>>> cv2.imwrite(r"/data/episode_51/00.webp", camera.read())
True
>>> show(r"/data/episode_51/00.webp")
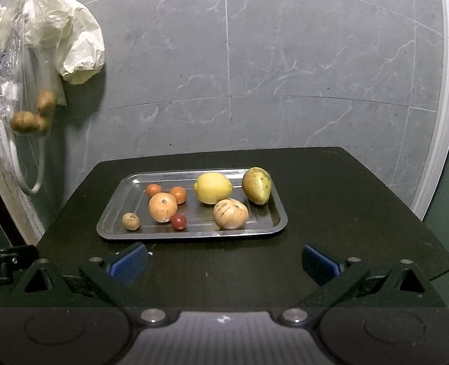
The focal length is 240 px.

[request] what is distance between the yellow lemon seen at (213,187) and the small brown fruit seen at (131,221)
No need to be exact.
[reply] Around 137 mm
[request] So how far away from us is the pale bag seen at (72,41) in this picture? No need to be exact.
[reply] Around 389 mm
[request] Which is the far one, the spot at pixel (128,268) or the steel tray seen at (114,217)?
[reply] The steel tray seen at (114,217)
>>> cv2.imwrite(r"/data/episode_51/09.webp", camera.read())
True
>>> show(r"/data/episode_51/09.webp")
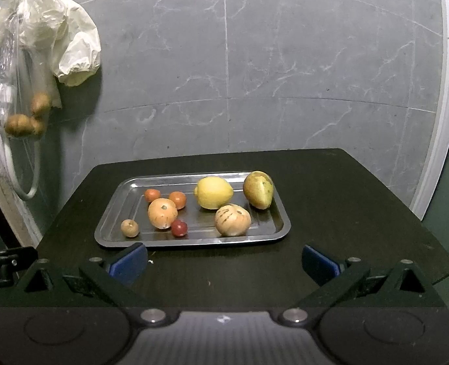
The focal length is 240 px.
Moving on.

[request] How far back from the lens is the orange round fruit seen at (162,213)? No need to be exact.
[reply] Around 335 mm
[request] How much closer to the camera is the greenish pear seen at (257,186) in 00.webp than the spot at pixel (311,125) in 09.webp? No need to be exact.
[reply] 197 mm
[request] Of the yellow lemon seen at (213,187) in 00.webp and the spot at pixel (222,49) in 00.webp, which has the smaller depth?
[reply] The yellow lemon seen at (213,187) in 00.webp
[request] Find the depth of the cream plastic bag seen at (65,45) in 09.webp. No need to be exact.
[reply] Around 373 mm
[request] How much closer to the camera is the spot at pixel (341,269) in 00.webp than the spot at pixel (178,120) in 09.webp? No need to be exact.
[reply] 459 mm
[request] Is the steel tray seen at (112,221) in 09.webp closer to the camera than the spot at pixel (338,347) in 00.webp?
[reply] Nope
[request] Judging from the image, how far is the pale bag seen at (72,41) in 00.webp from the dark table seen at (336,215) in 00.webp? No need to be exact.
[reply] Around 638 mm
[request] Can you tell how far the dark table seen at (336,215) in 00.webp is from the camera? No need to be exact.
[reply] Around 358 mm
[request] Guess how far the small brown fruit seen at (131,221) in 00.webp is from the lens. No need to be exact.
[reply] Around 338 mm
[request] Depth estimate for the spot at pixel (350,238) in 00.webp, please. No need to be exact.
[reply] Around 309 mm
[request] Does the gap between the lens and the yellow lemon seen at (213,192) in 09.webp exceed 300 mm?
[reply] Yep
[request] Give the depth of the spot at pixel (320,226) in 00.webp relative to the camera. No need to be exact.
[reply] Around 339 mm
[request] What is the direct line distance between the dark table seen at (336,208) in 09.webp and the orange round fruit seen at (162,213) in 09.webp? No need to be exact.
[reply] Around 282 mm
